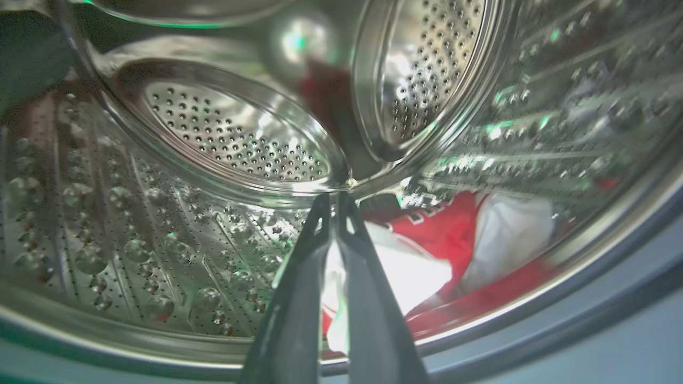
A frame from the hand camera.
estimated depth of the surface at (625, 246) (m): 0.145
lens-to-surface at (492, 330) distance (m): 0.185
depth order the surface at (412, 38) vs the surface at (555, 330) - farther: surface at (412, 38)
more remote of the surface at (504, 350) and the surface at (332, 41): surface at (332, 41)
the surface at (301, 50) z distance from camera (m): 0.326
